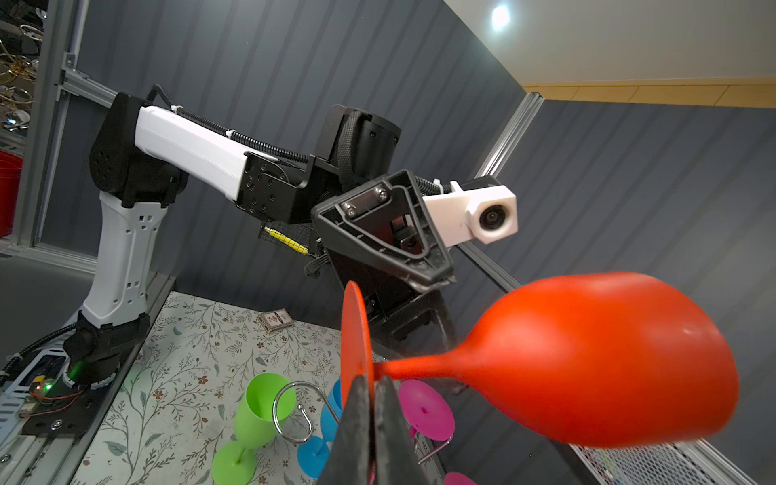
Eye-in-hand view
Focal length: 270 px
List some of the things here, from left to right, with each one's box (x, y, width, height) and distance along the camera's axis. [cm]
1. green plastic goblet: [211, 372, 85, 113]; 47.9 cm
2. small box: [259, 309, 35, 24]; 81.0 cm

